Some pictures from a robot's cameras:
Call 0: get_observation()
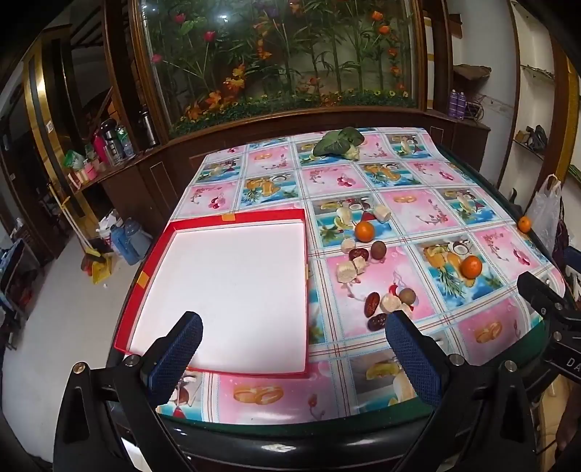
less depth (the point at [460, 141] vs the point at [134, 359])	point at [134, 359]
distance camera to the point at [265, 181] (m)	0.66
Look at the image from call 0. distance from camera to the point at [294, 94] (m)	1.16
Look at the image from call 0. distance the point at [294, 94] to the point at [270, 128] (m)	0.28
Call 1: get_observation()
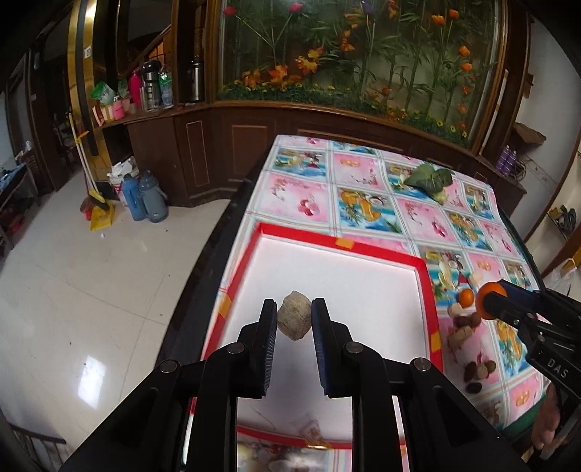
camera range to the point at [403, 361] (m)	0.22
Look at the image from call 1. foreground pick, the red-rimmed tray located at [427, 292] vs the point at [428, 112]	red-rimmed tray located at [427, 292]
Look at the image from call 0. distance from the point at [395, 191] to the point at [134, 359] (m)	0.62
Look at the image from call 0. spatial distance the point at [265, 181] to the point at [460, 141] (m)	1.50
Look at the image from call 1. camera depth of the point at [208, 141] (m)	1.25
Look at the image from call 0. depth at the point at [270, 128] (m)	1.26
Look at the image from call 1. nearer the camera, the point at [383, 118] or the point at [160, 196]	point at [383, 118]
